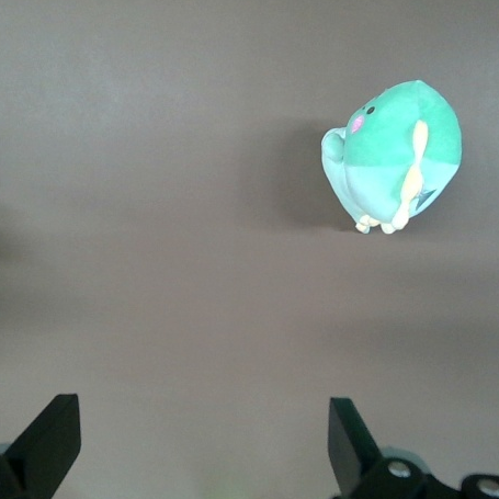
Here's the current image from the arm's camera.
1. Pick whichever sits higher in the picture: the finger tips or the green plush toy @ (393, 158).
The green plush toy @ (393, 158)
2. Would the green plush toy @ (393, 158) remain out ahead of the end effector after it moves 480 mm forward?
Nope
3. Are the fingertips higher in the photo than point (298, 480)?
Yep
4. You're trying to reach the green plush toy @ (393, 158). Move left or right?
Right
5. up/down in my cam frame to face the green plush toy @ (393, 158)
Up
